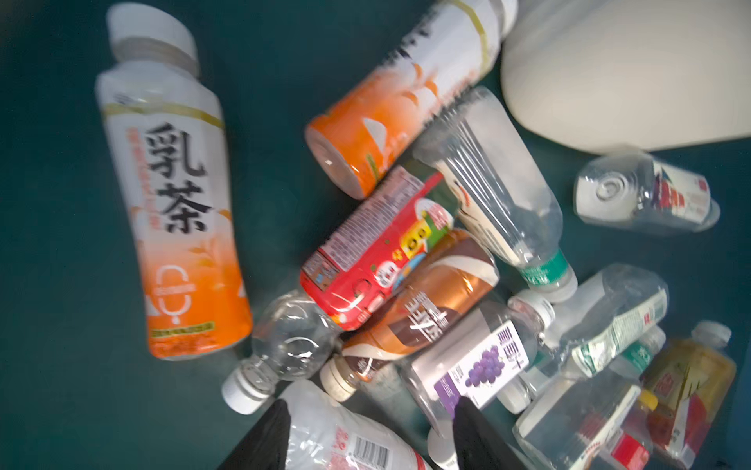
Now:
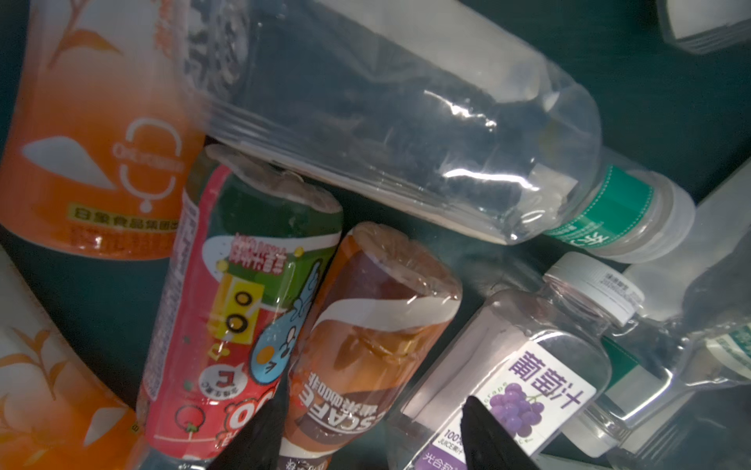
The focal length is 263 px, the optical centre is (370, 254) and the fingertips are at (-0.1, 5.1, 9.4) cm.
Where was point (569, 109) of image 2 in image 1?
[551, 217]
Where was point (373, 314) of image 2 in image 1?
[469, 265]
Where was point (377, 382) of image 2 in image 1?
[454, 304]
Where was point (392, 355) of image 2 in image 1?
[470, 290]
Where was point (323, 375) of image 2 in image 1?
[429, 294]
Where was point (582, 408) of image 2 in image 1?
[519, 374]
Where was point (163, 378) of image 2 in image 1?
[359, 259]
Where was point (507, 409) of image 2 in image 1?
[488, 362]
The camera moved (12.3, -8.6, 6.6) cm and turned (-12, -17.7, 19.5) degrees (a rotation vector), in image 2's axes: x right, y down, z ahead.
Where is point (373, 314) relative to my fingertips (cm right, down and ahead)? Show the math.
Match in image 1: (469, 265)
Lens distortion: small
With the camera's turn undone = (469, 265) rotated by (12, 17.7, -19.5) degrees = (568, 149)
Shift in x = 568 - 373 = 195 px
Pixels from centre = 568 - 370 = 198 px
Depth = (focal length * move right - pixels from centre * move ahead) / shift = (263 * 12.3 - 198 * 6.6) / 195 = (3234.9 - 1306.8) / 195 = 1928.1 / 195 = 9.9 cm
Right of the camera = (x - centre x) * depth / focal length = (373 - 370) * 9.9 / 263 = 0.1 cm
Down from the camera = (y - centre y) * depth / focal length = (314 - 254) * 9.9 / 263 = 2.3 cm
Offset = (right, down, depth) - fingertips = (0.1, 2.3, 9.9) - (-0.1, 5.1, 9.4) = (0.2, -2.8, 0.5) cm
Between the fingers? no
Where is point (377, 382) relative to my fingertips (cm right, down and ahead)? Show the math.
Match in image 1: (454, 304)
Lens distortion: small
With the camera's turn undone = (454, 304) rotated by (12, 17.7, -19.5) degrees = (559, 201)
Shift in x = 559 - 377 = 182 px
Pixels from centre = 559 - 370 = 189 px
Depth = (focal length * move right - pixels from centre * move ahead) / shift = (263 * 12.3 - 189 * 6.6) / 182 = (3234.9 - 1247.4) / 182 = 1987.5 / 182 = 10.9 cm
Right of the camera ≈ 0.3 cm
Down from the camera ≈ 4.9 cm
Offset = (right, down, depth) - fingertips = (0.3, 4.9, 10.9) - (-0.1, 5.1, 9.4) = (0.4, -0.2, 1.5) cm
Between the fingers? maybe
